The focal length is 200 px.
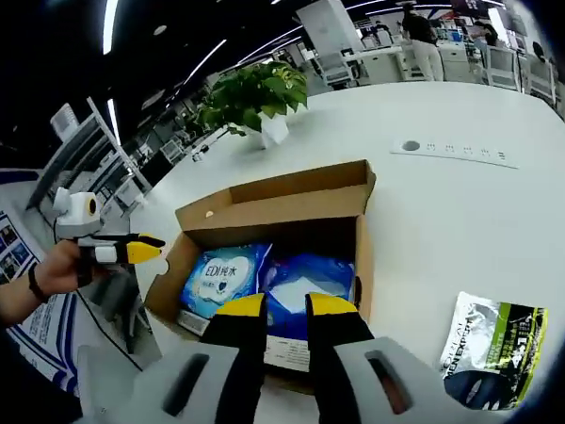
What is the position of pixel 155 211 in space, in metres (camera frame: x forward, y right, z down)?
(0.842, -0.628, 0.001)

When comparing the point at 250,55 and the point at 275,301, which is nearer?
the point at 275,301

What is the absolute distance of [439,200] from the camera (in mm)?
224

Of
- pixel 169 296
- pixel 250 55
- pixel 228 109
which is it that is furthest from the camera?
pixel 250 55

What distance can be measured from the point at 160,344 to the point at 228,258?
0.243 metres

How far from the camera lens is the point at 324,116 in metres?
0.649

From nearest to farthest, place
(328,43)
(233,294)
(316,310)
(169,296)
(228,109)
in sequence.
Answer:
(316,310) < (233,294) < (169,296) < (228,109) < (328,43)

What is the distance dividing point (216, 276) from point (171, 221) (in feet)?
1.541

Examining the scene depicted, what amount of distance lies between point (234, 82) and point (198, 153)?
2.170 feet

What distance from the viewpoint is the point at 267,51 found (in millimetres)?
4523

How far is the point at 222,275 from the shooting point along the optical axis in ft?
0.856

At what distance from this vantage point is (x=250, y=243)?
0.873 feet

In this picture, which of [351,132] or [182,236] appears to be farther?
[351,132]

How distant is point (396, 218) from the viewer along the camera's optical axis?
0.811 ft

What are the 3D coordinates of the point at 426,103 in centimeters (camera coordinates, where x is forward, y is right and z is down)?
(41.7, 43.6, -32.9)

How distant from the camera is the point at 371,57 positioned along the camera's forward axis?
6.325 ft

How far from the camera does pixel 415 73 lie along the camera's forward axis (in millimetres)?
1667

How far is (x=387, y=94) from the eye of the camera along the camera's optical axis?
1.877ft

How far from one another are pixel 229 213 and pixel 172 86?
6.717 metres

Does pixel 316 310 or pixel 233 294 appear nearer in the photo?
pixel 316 310

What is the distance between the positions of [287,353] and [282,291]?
70 millimetres

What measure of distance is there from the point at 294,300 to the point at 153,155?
9.661 feet

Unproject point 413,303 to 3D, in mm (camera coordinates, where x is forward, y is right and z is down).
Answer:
(162, 140, 100)
